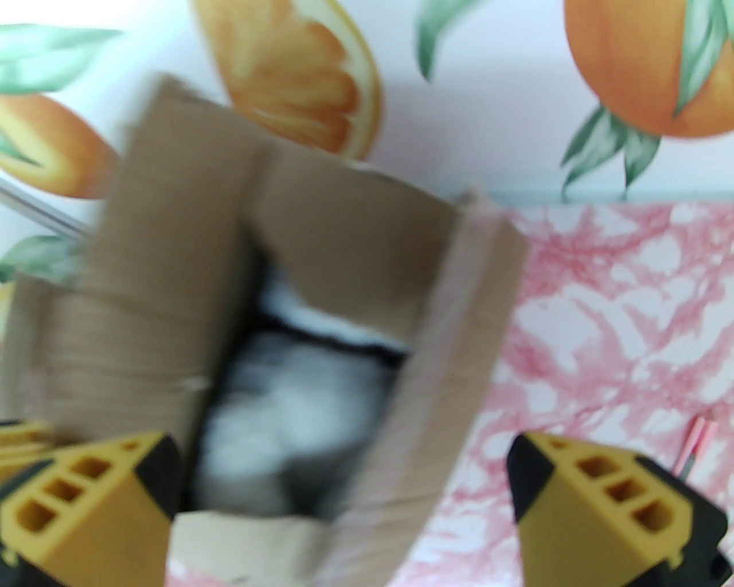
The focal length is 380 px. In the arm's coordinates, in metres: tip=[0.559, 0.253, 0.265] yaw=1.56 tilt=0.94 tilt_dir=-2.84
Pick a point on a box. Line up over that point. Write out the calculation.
Box: pixel (123, 353)
Spot straight below the gripper: (459, 434)
Offset right in the picture ≈ -0.090 m
Offset up in the picture ≈ 0.031 m
Picture right, in the arm's axes = (cos(yaw), sin(yaw)) = (cos(1.56), sin(1.56)) = (0.011, 1.000)
Picture up, in the arm's axes = (-sin(yaw), cos(yaw)) = (-1.000, 0.011)
Move = offset right × picture right + offset up × picture up = -0.090 × (0.011, 1.000) + 0.031 × (-1.000, 0.011) = (-0.032, -0.090) m
Target = tip + move = (0.559, 0.253) + (-0.032, -0.090) = (0.527, 0.163) m
Distance to move = √((-0.032)² + (-0.090)²) = 0.096 m
Lined up before the move (within 0.02 m)? 0.096 ≥ 0.02, so no
